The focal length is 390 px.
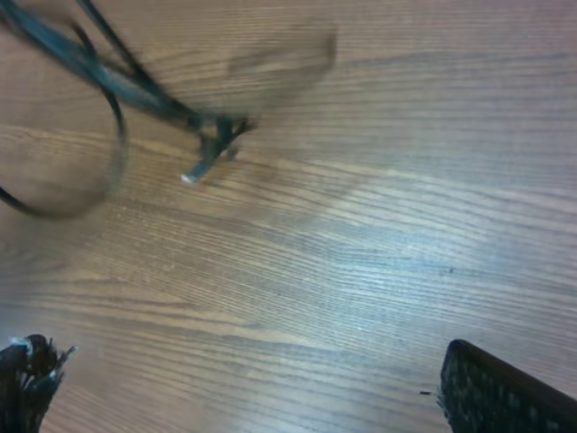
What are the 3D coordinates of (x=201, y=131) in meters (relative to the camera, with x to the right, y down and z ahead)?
(-0.097, -0.094, 0.426)

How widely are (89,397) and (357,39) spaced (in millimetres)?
462

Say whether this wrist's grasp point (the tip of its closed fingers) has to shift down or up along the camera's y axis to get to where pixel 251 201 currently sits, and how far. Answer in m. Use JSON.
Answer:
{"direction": "up", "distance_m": 0.049}

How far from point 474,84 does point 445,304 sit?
19.2cm

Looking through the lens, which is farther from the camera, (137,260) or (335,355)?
(137,260)

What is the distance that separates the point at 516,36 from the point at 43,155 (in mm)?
547

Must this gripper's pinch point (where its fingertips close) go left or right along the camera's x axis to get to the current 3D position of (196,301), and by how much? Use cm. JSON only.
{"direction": "left", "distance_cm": 8.3}

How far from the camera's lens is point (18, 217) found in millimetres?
481

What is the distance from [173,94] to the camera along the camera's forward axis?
0.45 m

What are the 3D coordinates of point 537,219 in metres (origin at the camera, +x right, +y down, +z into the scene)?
(0.192, 0.002, 0.317)

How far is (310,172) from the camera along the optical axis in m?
0.38

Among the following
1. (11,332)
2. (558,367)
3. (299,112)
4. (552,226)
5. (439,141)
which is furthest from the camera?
(11,332)

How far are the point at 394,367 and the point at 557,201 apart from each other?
0.589ft

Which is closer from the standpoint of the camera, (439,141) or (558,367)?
(558,367)

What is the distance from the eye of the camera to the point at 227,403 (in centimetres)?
35.1

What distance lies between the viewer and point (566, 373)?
0.29m

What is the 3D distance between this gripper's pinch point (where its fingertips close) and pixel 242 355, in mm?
281

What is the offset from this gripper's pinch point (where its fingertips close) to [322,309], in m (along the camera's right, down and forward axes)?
(0.038, 0.047, 0.252)

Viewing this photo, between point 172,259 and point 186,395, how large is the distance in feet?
0.44

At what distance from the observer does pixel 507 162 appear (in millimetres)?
332

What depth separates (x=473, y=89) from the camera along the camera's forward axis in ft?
1.16

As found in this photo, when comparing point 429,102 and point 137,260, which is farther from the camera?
point 137,260

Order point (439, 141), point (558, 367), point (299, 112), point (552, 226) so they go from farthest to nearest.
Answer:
point (299, 112) → point (439, 141) → point (552, 226) → point (558, 367)

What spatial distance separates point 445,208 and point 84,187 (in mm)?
400

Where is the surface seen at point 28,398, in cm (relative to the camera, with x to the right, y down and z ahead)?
(-5.5, 3.9, 7.8)

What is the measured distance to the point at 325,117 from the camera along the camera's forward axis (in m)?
0.39

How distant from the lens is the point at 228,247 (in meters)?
0.39
